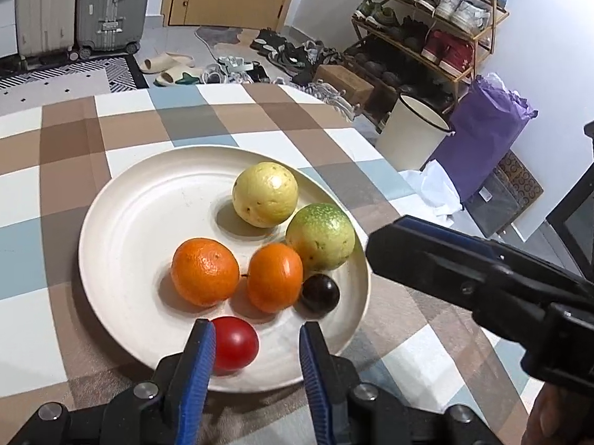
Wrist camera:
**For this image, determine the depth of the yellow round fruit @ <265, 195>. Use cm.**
Somewhere near 21.6 cm.

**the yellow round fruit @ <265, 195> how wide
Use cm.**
roughly 4.9 cm

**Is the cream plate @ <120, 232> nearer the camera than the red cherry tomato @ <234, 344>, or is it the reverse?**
The red cherry tomato is closer.

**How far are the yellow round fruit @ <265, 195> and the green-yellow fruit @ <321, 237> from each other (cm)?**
It comes to 4.7 cm.

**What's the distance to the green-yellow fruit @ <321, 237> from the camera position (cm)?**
I'd estimate 20.5 cm.

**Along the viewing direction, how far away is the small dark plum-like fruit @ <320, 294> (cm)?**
20.5 cm.

